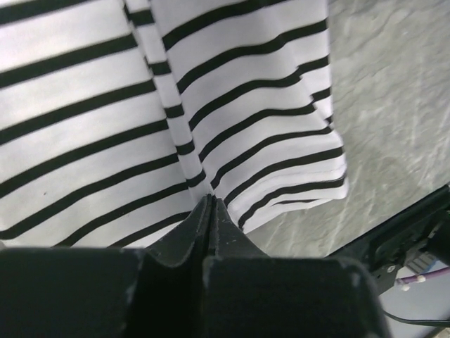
the cloth @ x=143, y=107 L/R of the fingertips:
left
TCP approach offset of the cloth @ x=143, y=107:
2.2 cm
